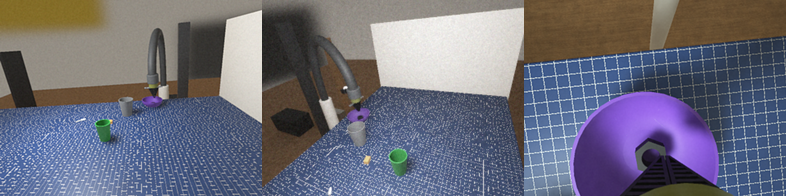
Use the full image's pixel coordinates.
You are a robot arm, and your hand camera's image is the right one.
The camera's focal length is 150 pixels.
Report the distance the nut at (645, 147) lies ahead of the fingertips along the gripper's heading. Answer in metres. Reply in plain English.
Ignoring sideways offset, the nut at (645, 147) is ahead of the fingertips along the approach axis by 0.033 m.
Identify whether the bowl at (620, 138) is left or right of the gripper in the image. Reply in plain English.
Horizontally, the bowl at (620, 138) is offset from the gripper to the left.
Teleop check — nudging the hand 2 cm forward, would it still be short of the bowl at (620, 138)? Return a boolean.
True
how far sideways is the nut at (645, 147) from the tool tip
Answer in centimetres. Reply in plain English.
The lateral offset of the nut at (645, 147) from the gripper fingertips is 1.7 cm left.
